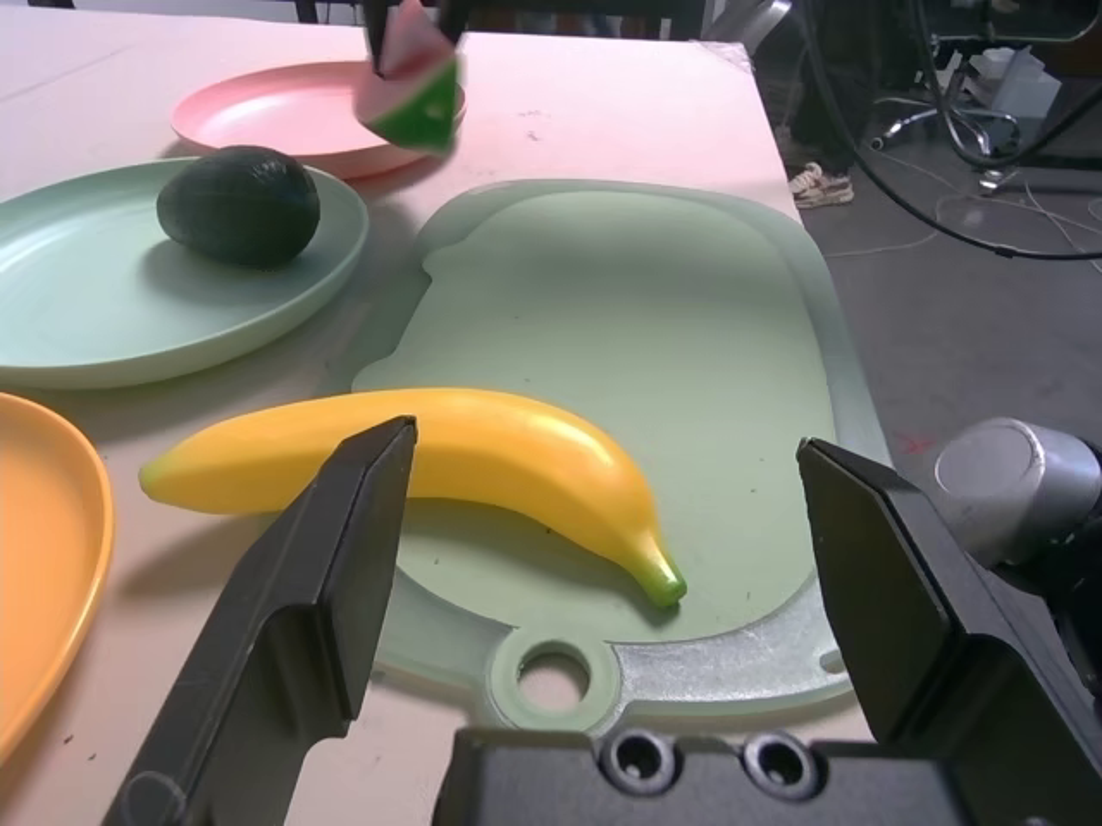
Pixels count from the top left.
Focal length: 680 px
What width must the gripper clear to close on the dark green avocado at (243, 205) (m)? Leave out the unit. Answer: 0.072
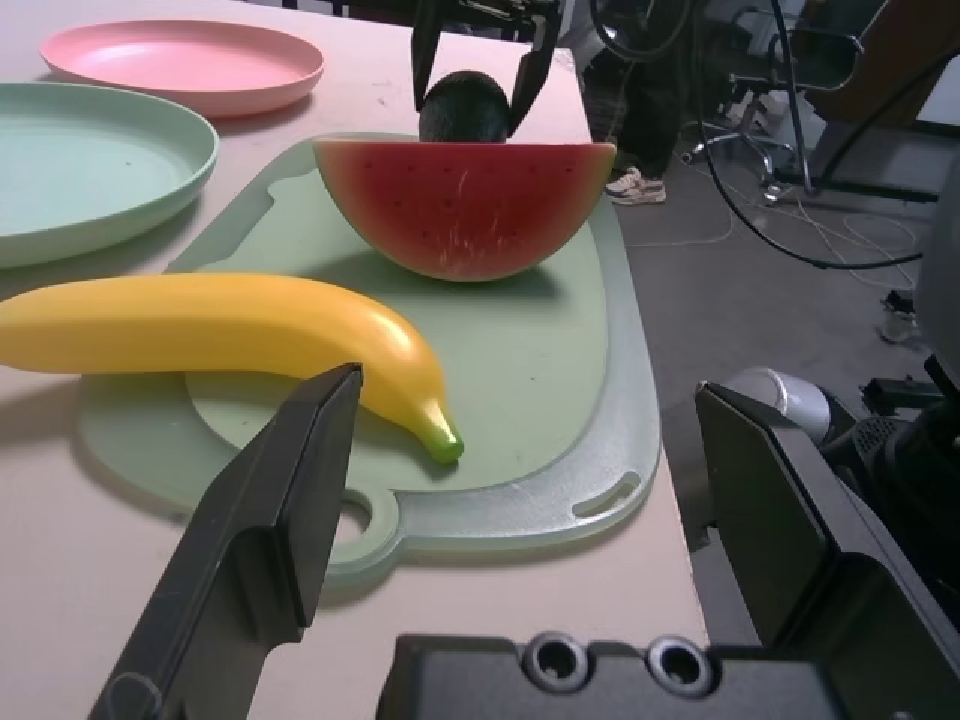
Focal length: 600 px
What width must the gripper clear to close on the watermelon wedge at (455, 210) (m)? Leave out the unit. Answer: 0.056
